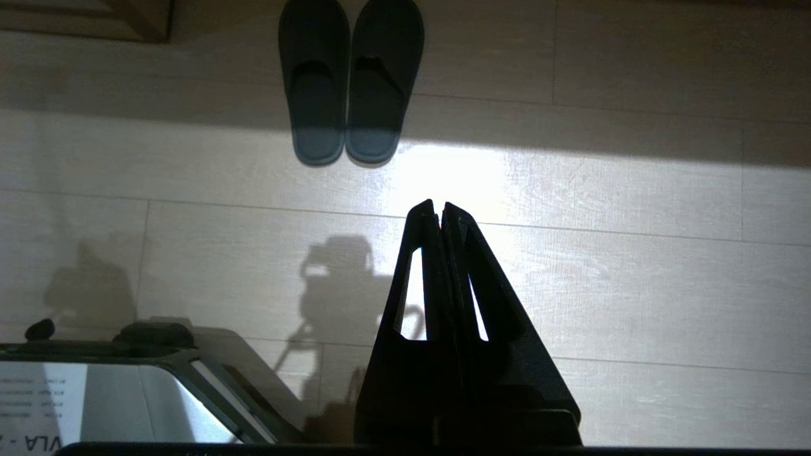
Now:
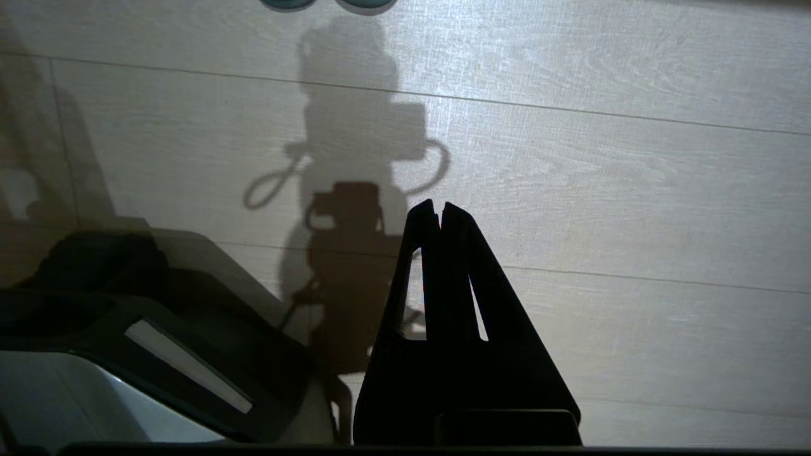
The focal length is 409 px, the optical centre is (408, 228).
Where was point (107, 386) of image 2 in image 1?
[177, 395]
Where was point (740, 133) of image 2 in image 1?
[646, 237]
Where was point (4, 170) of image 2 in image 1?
[89, 281]
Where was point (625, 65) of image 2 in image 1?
[551, 194]
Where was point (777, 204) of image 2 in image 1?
[693, 291]
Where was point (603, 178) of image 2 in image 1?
[552, 275]
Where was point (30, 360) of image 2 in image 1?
[126, 372]
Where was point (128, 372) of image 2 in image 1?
[195, 387]
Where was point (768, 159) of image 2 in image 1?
[673, 256]
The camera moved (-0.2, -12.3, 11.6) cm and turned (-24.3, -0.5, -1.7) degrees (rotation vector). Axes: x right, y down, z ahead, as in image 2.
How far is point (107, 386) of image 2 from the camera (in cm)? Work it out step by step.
In image 1: (177, 395)
Lens distortion: small
Corrected for the turn = (177, 395) rotated by (24.3, 0.5, 1.7) degrees = (196, 207)
Shift in y = 207 − 386 = -179 px
Pixels from centre = 207 − 228 = -21 px
Depth = (focal length × move down − pixels from centre × move ahead) ÷ shift = (409 × (-12.3) − (-21) × 11.6) ÷ (-179) = (-5030.7 − (-243.6)) ÷ (-179) = -4787.1 ÷ (-179) = 26.7 cm
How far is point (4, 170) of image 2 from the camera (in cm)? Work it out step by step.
In image 1: (89, 281)
Lens distortion: small
Corrected for the turn = (89, 281) rotated by (24.3, 0.5, 1.7) degrees = (83, 94)
Shift in x = 83 − 4 = 79 px
Pixels from centre = 83 − 408 = -325 px
Depth = (focal length × move right − pixels from centre × move ahead) ÷ shift = (409 × (-0.2) − (-325) × 11.6) ÷ 79 = (-81.8 − (-3770)) ÷ 79 = 3688.2 ÷ 79 = 46.7 cm
